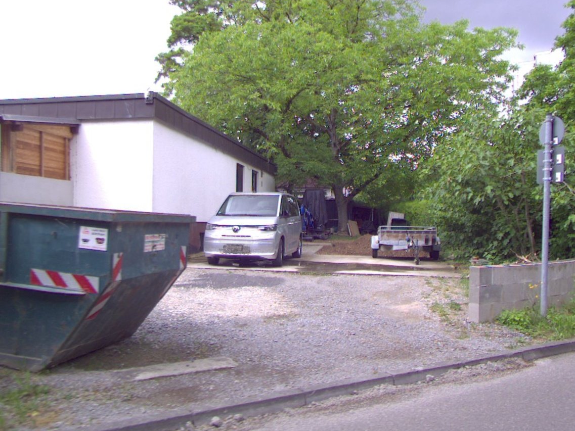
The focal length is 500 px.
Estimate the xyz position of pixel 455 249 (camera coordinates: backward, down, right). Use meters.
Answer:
(-15.41, 1.00, 5.13)

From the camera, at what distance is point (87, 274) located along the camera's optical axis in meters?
4.31

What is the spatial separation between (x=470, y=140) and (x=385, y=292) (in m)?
3.96

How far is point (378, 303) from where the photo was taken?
8258 mm

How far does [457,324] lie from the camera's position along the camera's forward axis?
22.4ft

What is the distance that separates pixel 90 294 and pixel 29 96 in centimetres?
977

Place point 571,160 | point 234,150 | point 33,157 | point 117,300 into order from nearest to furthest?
point 117,300 < point 571,160 < point 33,157 < point 234,150

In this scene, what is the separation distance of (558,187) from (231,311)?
606 centimetres

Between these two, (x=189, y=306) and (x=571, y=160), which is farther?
(x=571, y=160)

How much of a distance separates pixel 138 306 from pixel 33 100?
881 cm

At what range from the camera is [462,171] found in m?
10.2

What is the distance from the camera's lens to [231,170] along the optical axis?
1846cm

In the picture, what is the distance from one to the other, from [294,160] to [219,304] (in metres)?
17.6

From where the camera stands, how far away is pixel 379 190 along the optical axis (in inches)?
1135

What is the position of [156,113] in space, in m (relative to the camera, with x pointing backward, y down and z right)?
(-12.09, -2.39, -3.21)

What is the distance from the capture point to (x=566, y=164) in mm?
9494

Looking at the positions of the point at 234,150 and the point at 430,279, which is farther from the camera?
the point at 234,150

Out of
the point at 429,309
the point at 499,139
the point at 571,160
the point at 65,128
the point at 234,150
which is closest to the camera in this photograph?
the point at 429,309

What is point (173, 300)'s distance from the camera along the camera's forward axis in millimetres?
8021

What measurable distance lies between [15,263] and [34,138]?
7534 millimetres

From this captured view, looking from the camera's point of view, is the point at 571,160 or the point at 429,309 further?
the point at 571,160

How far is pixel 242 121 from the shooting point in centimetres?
2609

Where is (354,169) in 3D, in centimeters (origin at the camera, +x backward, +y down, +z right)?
(-2364, -207, 312)
